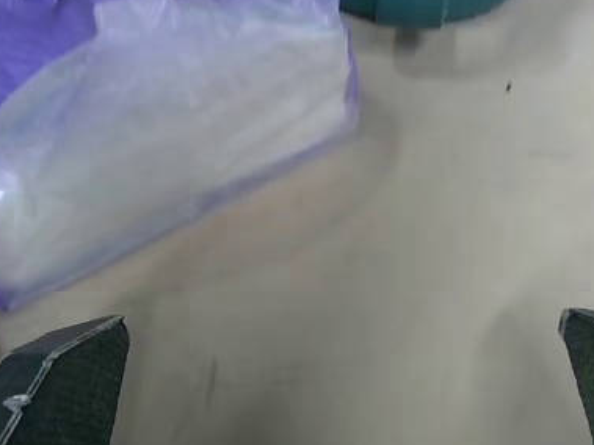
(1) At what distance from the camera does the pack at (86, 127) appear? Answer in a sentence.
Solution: The image puts the pack at (86, 127) at a depth of 11.0 centimeters.
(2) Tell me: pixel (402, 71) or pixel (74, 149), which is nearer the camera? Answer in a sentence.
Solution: From the camera's viewpoint, the closer of pixel (402, 71) and pixel (74, 149) is pixel (74, 149).
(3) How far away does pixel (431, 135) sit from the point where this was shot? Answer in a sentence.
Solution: The estimated depth of pixel (431, 135) from the camera is 15.0 centimeters.
